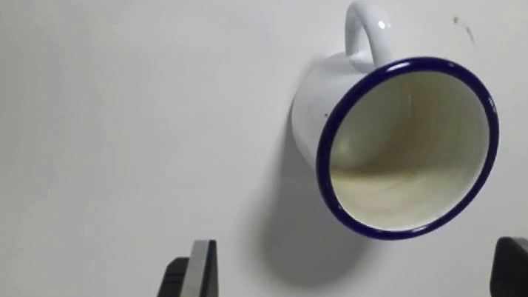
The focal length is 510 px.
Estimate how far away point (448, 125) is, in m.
0.270
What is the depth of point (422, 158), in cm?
29.4
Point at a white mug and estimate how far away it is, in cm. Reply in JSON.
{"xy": [393, 118], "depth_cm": 30.9}
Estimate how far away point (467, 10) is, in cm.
30.2
